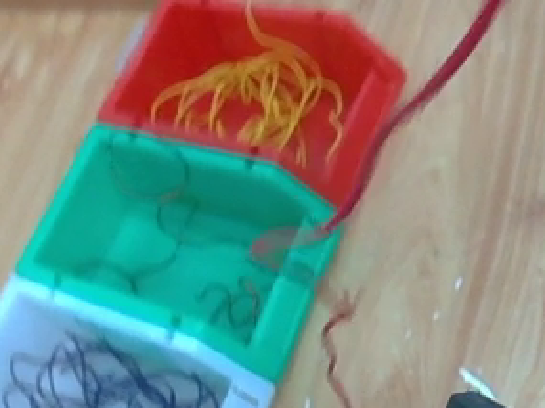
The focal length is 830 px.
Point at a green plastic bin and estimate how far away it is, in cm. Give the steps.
Position in the image: (165, 205)
Edge pixels: (62, 184), (314, 290)
Span in the image = √((314 − 62)² + (290 − 184)²) = 273 px
True span ≈ 18.3 cm
Depth = focal length × true span / span in the image = 830 × 18.3 / 273 = 55.6 cm
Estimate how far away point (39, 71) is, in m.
0.72
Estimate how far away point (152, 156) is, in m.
0.56
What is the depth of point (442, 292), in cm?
53.6
